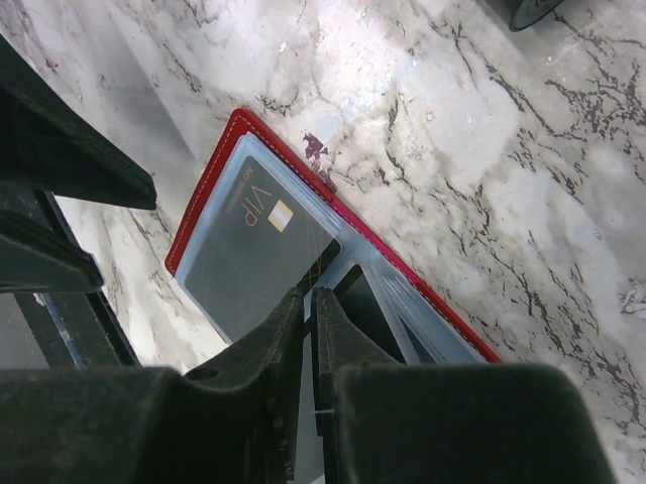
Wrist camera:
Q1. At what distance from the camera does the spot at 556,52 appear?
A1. 0.105 m.

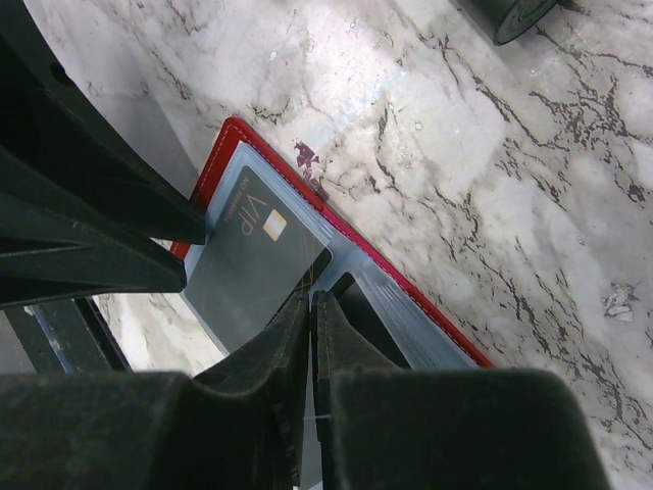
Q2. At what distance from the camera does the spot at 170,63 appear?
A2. 0.181 m.

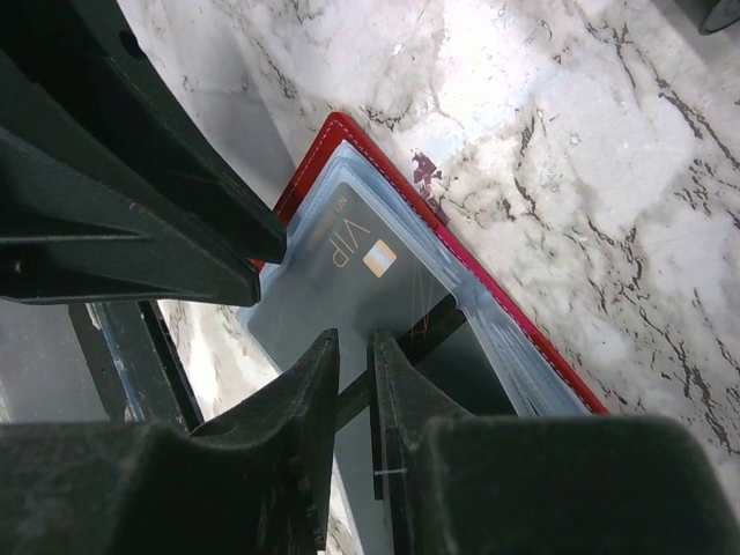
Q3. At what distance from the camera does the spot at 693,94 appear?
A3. 0.101 m.

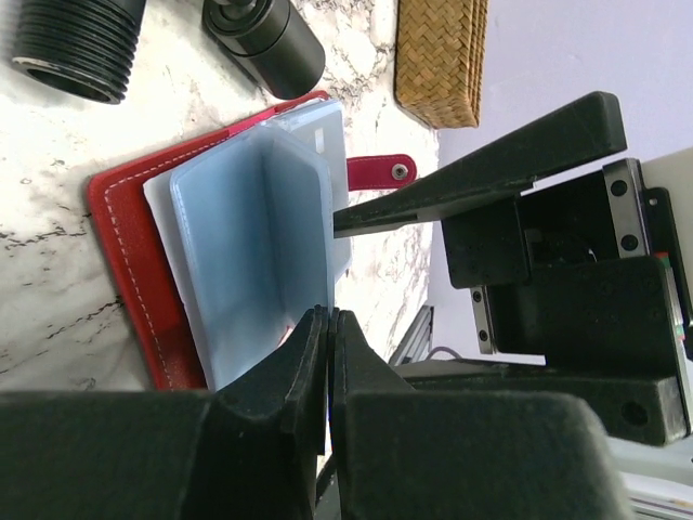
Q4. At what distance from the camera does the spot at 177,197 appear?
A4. 0.112 m.

